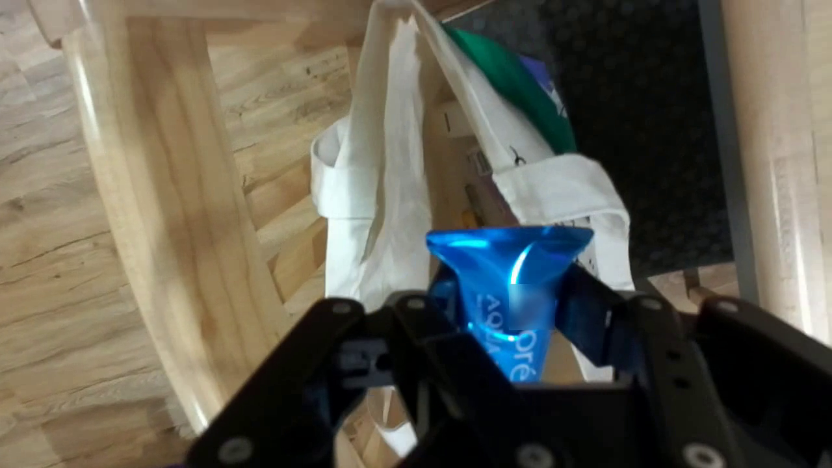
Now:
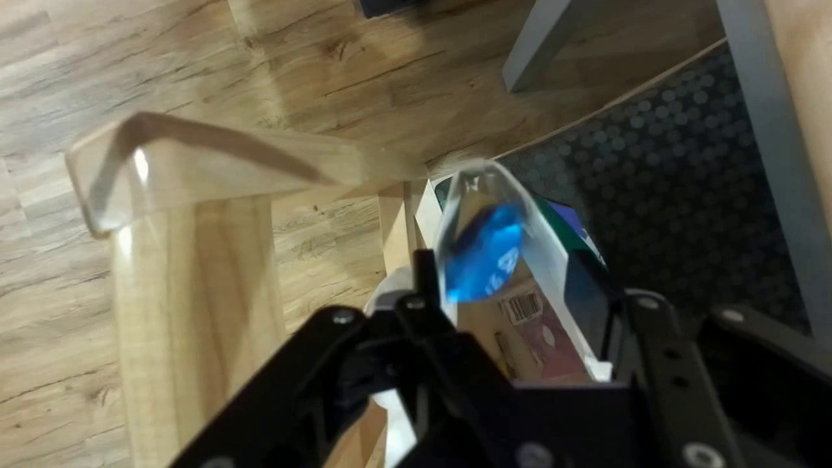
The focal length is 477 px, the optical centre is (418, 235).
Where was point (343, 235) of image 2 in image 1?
[337, 100]
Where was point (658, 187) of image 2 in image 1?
[629, 39]
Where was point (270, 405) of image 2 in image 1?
on the gripper
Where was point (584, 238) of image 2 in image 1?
[549, 92]
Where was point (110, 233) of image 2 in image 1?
[61, 42]
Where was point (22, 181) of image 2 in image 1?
[15, 43]
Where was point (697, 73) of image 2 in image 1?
out of view
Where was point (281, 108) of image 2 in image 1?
out of view
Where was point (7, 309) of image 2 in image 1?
[27, 171]
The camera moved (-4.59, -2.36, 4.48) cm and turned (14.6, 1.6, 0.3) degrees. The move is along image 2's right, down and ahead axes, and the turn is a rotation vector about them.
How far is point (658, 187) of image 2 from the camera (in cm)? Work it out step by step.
Same point in image 1: (629, 39)
Lens distortion: small
Corrected for the turn = (629, 39) rotated by (-14.6, -1.6, -0.3) degrees = (599, 171)
Parallax in x = 599 - 658 = -59 px
Pixels from centre = 599 - 418 = 181 px
Depth = (focal length × move right - pixels from centre × move ahead) / parallax = (477 × (-4.59) - 181 × 4.48) / (-59) = (-2189.43 - 810.88) / (-59) = -3000.31 / (-59) = 50.9 cm
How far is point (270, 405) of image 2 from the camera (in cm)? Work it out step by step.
Same point in image 1: it moves with the camera, so can't triangulate
Depth ≈ 8.9 cm
